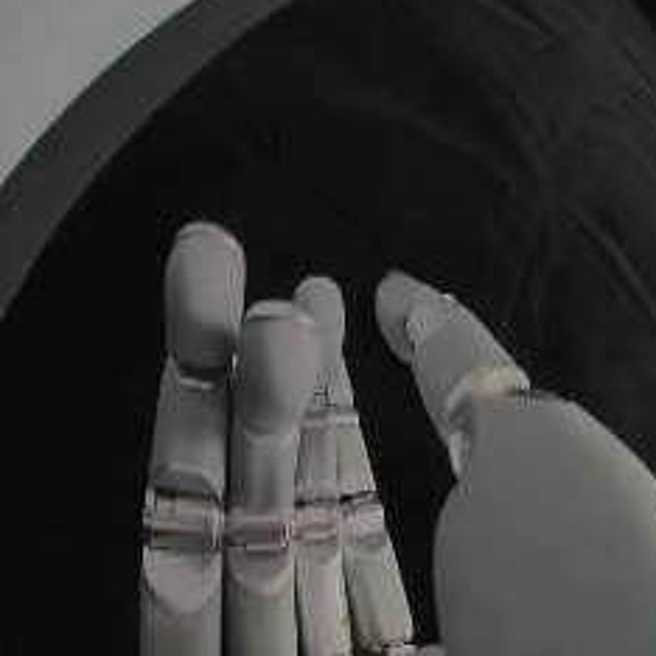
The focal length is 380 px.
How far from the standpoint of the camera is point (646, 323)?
0.806 meters

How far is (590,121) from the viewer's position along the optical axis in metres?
1.007

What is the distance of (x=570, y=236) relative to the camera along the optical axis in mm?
812

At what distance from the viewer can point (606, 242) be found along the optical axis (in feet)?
2.792

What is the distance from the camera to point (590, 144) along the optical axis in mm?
967

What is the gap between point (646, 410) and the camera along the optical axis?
28.33 inches

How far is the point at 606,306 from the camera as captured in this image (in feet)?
2.560

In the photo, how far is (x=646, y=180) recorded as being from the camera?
1.021 m
